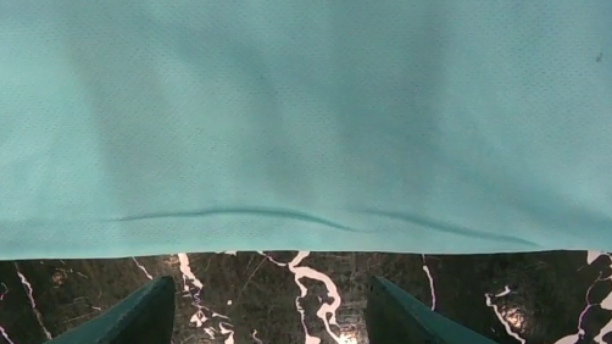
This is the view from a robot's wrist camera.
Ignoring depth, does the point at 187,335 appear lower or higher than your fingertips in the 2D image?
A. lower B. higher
A
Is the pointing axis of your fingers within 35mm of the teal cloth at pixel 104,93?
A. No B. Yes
A
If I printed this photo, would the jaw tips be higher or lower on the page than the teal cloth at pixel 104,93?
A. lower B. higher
A
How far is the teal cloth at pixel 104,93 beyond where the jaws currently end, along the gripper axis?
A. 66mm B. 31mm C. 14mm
A
